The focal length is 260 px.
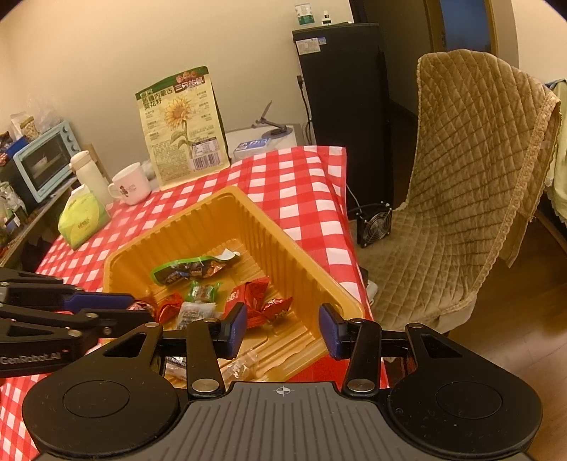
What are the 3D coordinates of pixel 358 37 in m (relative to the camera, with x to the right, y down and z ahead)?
(0.247, -0.677, 0.643)

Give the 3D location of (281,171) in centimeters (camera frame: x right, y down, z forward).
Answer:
(-0.3, -14.3, 50.4)

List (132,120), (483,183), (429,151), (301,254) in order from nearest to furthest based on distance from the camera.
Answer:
(301,254)
(483,183)
(429,151)
(132,120)

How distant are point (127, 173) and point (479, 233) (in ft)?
2.841

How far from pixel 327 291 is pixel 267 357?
0.093 meters

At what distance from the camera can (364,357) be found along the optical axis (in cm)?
6.9

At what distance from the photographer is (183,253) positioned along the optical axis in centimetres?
35.2

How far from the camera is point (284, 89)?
1047mm

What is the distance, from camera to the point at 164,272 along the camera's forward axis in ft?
1.004

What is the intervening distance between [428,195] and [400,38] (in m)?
2.572

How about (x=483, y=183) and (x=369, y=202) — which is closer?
(x=483, y=183)

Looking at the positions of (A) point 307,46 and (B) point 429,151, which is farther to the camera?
(A) point 307,46

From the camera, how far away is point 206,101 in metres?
0.521

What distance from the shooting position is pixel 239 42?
2.931 feet

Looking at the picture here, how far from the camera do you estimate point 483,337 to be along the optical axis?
0.810 metres

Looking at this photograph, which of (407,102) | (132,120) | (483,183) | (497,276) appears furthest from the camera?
(407,102)

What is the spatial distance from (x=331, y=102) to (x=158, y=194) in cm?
63.4

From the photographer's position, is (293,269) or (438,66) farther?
(438,66)

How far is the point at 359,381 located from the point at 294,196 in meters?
0.385

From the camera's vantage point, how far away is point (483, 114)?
385mm

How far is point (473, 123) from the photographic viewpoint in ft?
1.397

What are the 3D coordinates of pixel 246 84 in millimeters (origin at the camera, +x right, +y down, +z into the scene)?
(-165, -722, 1034)

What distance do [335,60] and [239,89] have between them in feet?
1.692
